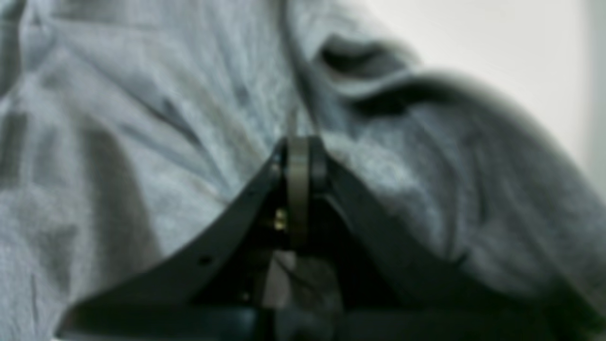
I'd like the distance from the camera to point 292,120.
13.1 centimeters.
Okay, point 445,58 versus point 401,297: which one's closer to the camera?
Point 401,297.
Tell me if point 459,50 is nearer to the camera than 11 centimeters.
Nope.
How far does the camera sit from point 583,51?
14.7 centimeters.
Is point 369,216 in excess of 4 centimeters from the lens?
Yep.
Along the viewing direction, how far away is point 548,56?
14.7 centimeters.
